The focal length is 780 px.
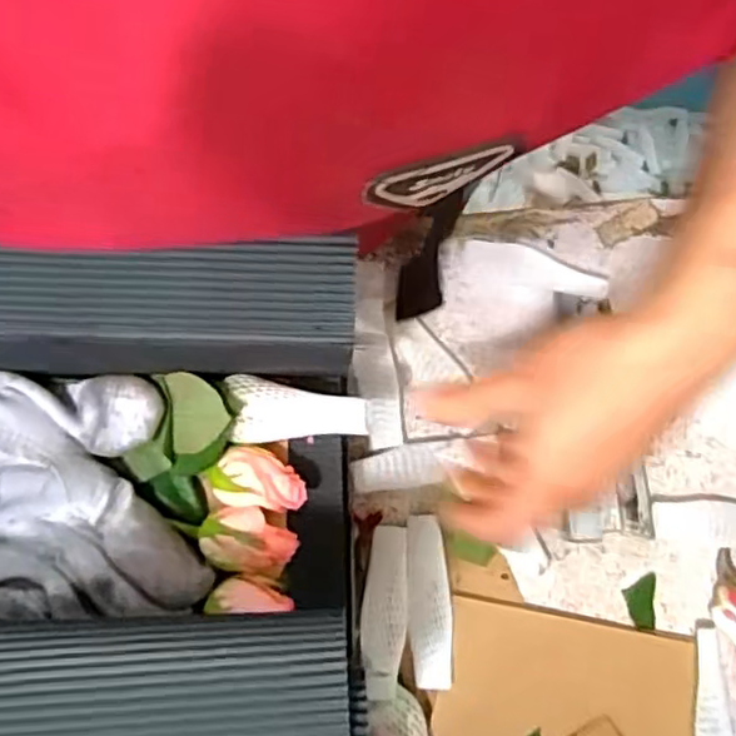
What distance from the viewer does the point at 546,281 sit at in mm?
472

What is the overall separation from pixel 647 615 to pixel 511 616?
8.0cm

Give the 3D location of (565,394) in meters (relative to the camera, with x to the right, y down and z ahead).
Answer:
(0.080, 0.009, 0.324)

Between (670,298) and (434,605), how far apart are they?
22.7cm

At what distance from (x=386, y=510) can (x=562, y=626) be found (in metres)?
0.12

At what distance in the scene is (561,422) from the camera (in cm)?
32.5

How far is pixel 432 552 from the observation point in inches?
17.84

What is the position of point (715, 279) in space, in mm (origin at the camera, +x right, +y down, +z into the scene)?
(132, -35, 297)

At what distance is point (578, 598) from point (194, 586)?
222mm

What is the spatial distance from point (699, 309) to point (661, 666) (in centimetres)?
24.4

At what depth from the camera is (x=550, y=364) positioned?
1.072 ft

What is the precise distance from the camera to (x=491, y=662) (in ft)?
1.49

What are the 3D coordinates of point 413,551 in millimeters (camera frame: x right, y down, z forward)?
(25, 100, 454)

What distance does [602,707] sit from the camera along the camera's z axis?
45.4 centimetres

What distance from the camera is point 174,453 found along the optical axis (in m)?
0.40

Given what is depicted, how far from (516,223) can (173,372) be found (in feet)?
0.78

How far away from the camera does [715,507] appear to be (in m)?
0.48

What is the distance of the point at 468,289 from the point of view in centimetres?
48.0
